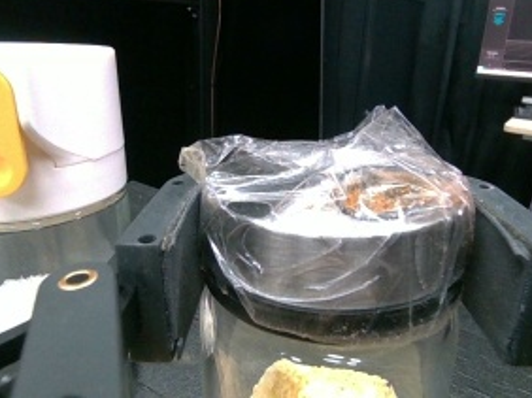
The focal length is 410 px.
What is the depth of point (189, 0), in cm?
127.6
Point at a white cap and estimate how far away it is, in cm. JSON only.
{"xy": [12, 106], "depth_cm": 9.9}
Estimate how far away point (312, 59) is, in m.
1.322
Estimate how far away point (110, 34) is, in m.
1.147
